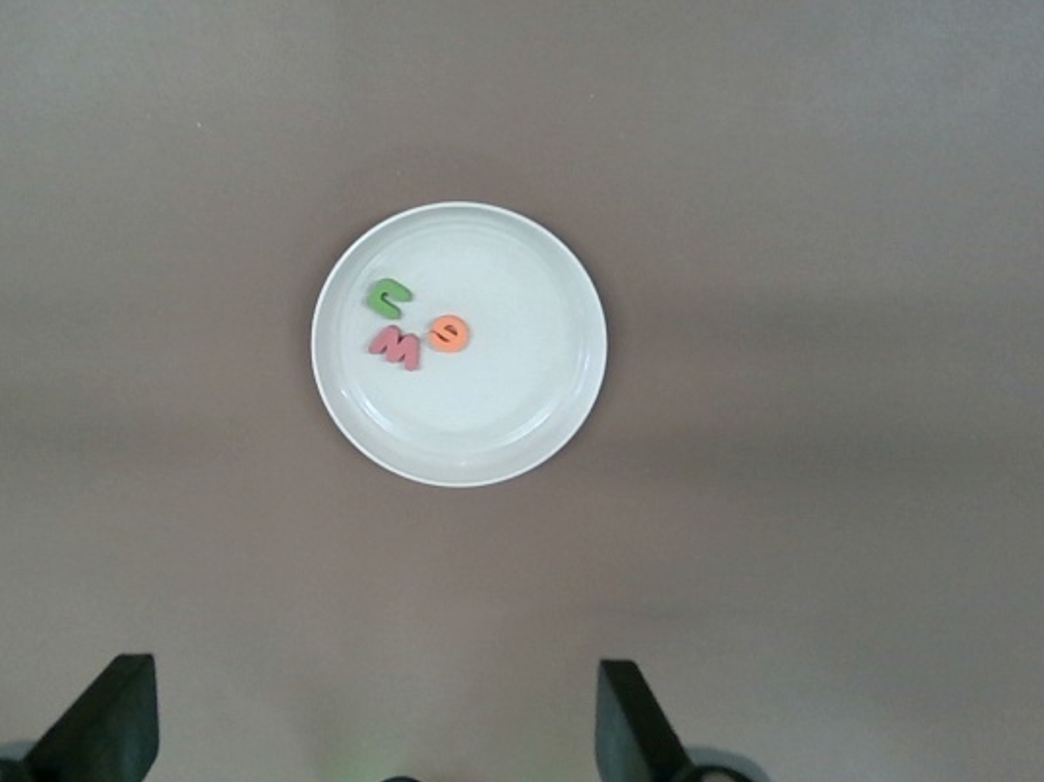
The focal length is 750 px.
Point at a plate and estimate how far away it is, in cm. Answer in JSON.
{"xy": [487, 421], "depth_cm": 54.1}
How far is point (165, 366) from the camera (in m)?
0.543
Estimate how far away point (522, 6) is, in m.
0.453
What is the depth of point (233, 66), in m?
0.472
